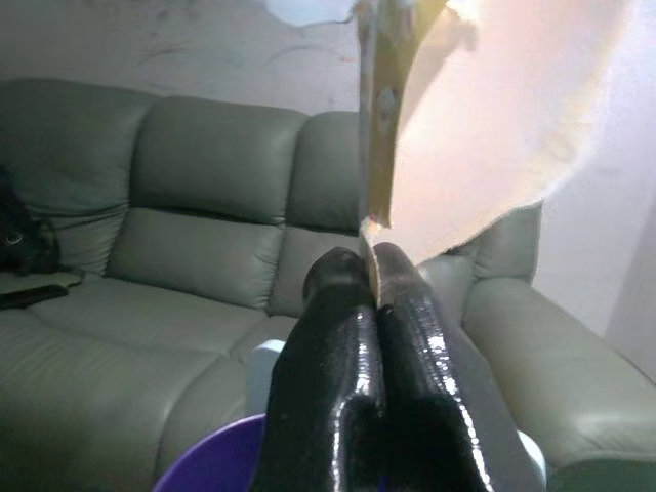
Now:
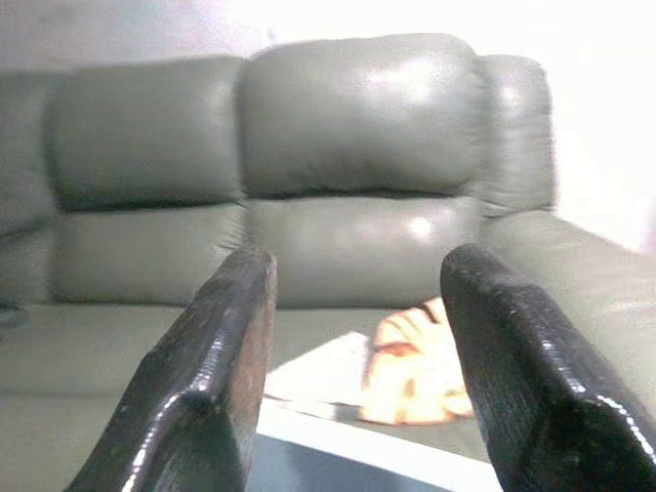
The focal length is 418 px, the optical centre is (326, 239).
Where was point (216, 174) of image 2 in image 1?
[267, 200]
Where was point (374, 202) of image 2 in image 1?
hidden
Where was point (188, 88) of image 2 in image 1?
[259, 130]
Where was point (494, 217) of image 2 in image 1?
[481, 278]
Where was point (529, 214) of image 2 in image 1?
[509, 281]
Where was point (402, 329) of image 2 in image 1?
hidden
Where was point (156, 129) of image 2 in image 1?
[228, 156]
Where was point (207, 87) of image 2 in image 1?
[275, 132]
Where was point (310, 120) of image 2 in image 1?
[350, 174]
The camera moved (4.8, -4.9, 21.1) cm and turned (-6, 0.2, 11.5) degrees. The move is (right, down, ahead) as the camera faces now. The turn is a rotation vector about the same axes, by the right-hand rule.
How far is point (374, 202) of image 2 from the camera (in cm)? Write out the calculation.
In image 1: hidden, so can't triangulate
Estimated depth: about 90.4 cm
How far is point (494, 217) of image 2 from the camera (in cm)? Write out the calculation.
In image 1: (481, 278)
Lens distortion: small
Corrected for the turn = (481, 278) rotated by (6, -0.2, -11.5) degrees = (480, 203)
Parallax in x = 480 - 494 = -14 px
Pixels from centre = 480 - 326 = 154 px
Depth = (focal length * move right - pixels from centre * move ahead) / parallax = (418 * 4.8 - 154 * 21.1) / (-14) = (2006.4 - 3249.4) / (-14) = -1243 / (-14) = 88.8 cm
